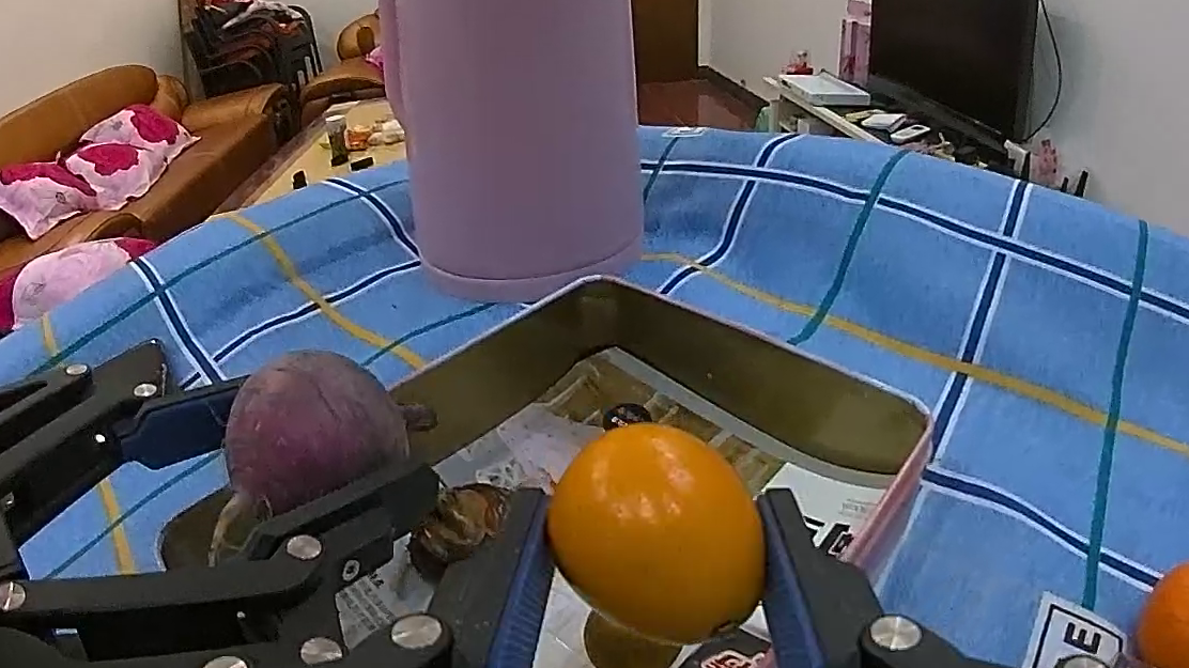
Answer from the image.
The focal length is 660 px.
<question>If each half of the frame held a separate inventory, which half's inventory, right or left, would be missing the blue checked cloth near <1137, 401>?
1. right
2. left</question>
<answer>2</answer>
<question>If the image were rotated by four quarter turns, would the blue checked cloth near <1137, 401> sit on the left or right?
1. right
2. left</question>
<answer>1</answer>
